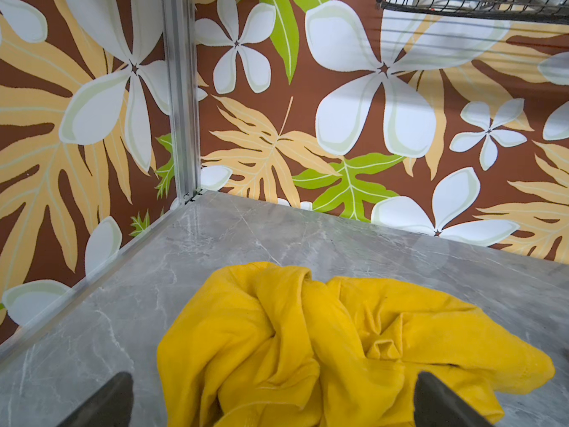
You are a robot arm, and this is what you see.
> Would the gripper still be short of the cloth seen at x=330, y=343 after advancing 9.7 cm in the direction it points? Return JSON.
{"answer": false}
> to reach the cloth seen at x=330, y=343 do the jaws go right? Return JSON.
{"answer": true}
